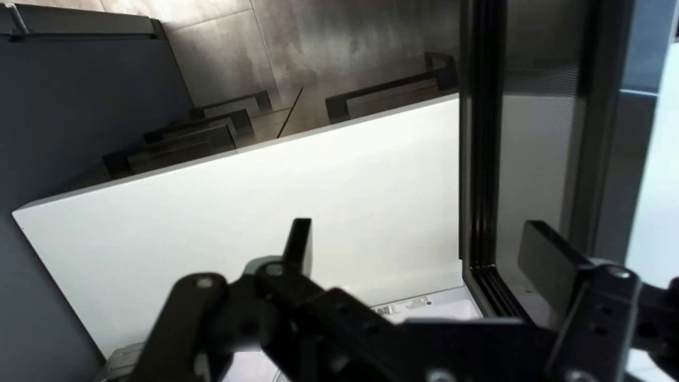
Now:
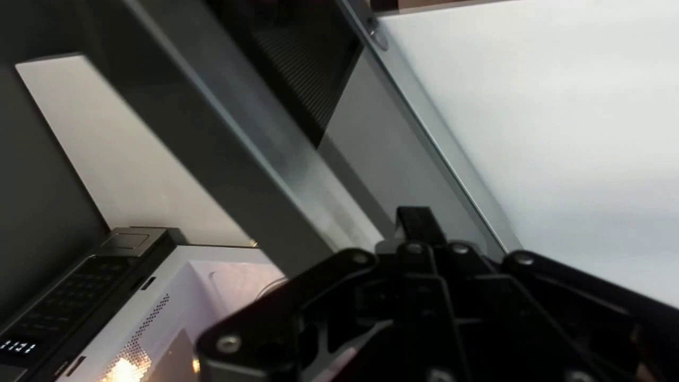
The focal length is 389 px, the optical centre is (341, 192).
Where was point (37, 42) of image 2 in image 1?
[28, 188]
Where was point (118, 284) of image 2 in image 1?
out of view
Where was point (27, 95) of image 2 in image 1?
[22, 238]
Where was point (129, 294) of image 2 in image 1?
out of view
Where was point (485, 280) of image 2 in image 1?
on the gripper
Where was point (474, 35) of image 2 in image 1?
[417, 129]
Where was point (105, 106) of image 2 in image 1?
[108, 232]
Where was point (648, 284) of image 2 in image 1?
hidden
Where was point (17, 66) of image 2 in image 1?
[14, 213]
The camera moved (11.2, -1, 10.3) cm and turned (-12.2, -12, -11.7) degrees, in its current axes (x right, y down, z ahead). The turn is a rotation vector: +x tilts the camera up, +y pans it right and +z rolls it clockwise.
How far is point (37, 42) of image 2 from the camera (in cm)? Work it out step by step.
In image 1: (28, 188)
Lens distortion: small
Corrected for the turn = (28, 188) rotated by (12.2, 12, 11.7) degrees = (149, 59)
Shift in x = 149 - 37 = 112 px
Pixels from centre = 149 - 341 = -192 px
Depth = (focal length · move right - pixels from centre · move ahead) / shift = (389 · 11.2 - (-192) · 10.3) / 112 = (4356.8 - (-1977.6)) / 112 = 6334.4 / 112 = 56.6 cm
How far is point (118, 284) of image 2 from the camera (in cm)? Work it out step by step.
In image 1: out of view, so can't triangulate
Depth by eye ≈ 51.6 cm
